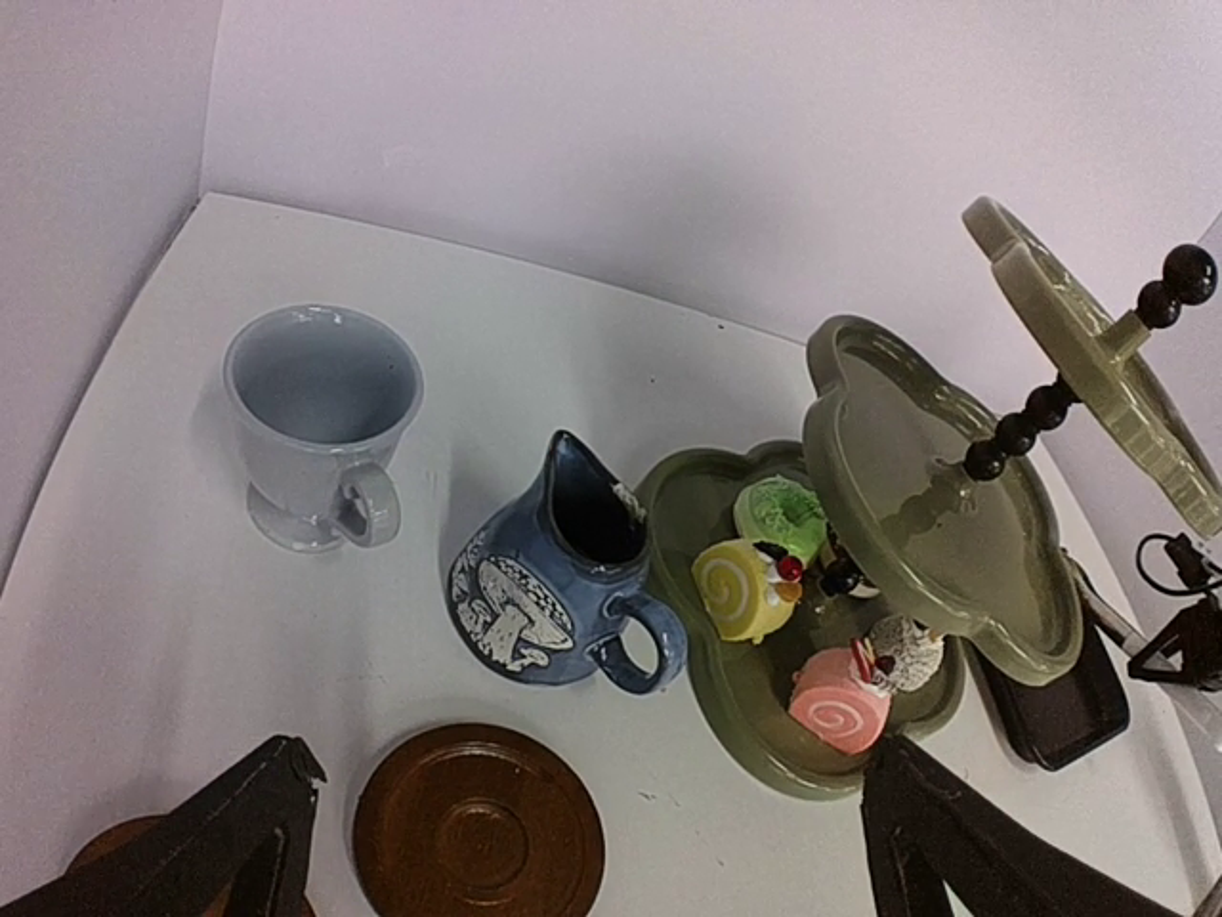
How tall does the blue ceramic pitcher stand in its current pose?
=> It's 8.5 centimetres tall.
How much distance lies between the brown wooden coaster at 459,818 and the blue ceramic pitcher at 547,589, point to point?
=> Close to 10.8 centimetres.
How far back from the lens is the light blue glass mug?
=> Close to 29.9 centimetres.
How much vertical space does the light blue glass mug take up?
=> I'd say 9.6 centimetres.
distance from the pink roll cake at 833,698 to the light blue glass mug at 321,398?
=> Around 31.1 centimetres.
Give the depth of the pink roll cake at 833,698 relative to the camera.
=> 32.7 centimetres, roughly.
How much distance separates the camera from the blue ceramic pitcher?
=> The camera is 27.1 centimetres from the blue ceramic pitcher.
